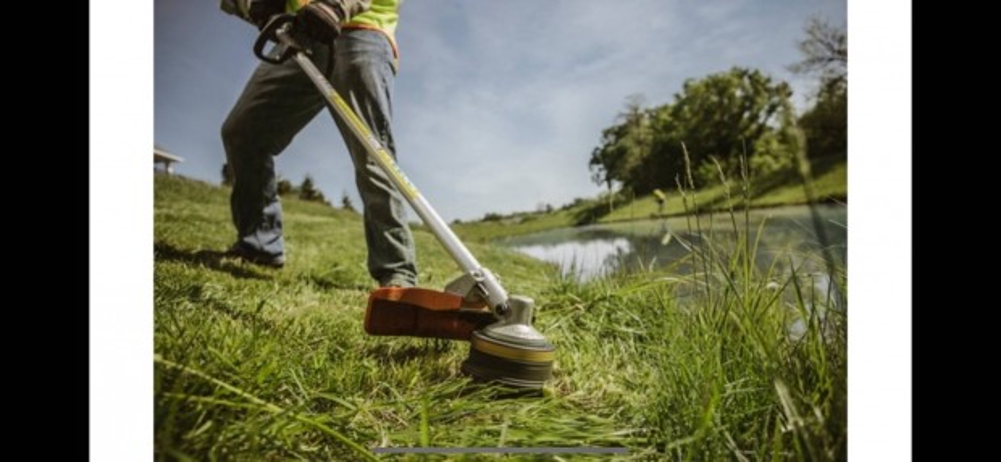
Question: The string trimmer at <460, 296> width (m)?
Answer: Probably around 0.294m.

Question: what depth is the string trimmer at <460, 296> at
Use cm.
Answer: The camera is 165.8cm from the string trimmer at <460, 296>.

